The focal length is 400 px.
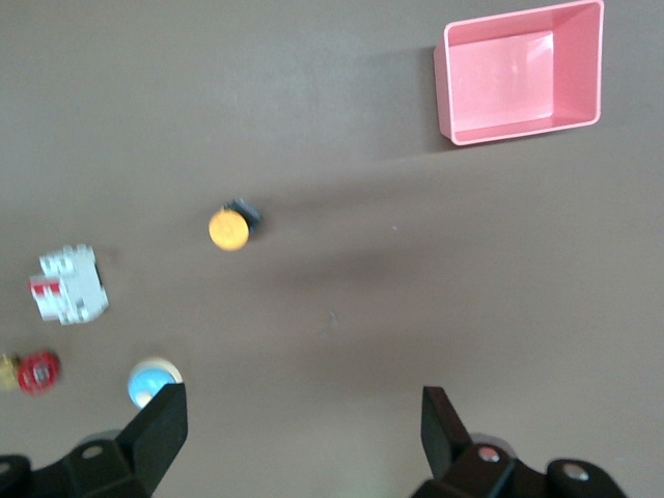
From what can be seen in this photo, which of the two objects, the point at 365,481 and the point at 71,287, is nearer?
the point at 71,287

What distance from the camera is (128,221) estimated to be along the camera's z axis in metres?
0.476

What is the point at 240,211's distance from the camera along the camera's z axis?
44.1 cm

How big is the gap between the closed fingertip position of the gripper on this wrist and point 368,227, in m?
0.336

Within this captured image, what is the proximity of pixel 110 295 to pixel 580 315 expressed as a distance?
0.605 meters

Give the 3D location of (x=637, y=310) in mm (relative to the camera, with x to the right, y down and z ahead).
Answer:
(397, 79, 521)

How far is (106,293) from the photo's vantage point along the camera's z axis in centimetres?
50.1

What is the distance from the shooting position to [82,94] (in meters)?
0.435

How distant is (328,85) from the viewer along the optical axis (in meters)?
0.437

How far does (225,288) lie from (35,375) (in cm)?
25.9

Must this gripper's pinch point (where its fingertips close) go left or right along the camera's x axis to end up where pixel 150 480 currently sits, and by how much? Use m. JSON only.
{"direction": "left", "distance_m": 0.045}

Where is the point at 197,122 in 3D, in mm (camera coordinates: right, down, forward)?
(-153, -142, 446)

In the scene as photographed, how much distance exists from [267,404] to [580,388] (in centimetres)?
43.5

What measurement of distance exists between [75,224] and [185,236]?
0.131 m

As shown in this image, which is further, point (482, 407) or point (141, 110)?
point (482, 407)

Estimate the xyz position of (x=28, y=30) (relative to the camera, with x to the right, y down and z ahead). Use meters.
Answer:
(-0.319, -0.230, 0.416)

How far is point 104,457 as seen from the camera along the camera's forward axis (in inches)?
4.10

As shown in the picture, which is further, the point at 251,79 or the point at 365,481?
the point at 365,481

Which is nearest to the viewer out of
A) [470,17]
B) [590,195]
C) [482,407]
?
[470,17]

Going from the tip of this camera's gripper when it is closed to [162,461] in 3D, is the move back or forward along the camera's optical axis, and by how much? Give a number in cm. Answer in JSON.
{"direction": "back", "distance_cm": 3.6}

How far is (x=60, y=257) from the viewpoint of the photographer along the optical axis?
1.454 ft

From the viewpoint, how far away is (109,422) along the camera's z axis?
55.7 centimetres

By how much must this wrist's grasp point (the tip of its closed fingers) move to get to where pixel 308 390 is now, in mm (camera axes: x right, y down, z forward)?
(-25, 131, 383)

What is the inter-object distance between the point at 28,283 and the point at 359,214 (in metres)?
0.420

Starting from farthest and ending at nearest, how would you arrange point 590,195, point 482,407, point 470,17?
point 482,407
point 590,195
point 470,17

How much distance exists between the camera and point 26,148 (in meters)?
0.449

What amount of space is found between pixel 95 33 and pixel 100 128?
96mm
